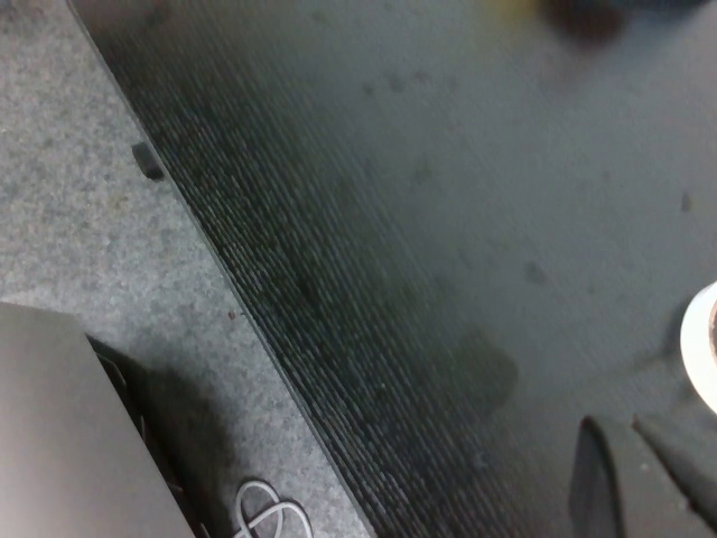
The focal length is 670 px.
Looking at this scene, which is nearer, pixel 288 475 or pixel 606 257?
pixel 606 257

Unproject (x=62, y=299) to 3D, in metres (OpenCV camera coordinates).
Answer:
(-0.385, 0.030, 0.913)

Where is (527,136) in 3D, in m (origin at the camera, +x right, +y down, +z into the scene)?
(0.106, -0.085, 0.406)

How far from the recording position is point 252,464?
86.2 cm

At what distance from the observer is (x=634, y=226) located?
396 millimetres

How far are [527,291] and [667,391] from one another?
90 millimetres

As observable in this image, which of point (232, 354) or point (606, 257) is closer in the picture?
point (606, 257)

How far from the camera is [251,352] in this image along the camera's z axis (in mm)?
905

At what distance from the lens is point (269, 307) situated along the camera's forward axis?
0.352 m

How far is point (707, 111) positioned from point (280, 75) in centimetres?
27.0

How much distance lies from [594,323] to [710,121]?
16.6 cm

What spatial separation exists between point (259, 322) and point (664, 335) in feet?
0.730

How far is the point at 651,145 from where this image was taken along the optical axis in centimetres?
41.7

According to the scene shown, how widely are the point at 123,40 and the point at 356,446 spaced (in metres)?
0.263

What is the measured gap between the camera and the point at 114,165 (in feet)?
3.192

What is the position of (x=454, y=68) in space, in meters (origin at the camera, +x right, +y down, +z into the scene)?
(0.064, -0.127, 0.414)

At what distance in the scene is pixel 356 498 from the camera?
12.90 inches

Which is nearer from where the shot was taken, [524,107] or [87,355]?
[524,107]

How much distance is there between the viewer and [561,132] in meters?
0.410

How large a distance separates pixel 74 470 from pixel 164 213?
1.407 ft

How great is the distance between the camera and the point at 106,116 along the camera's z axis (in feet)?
3.261
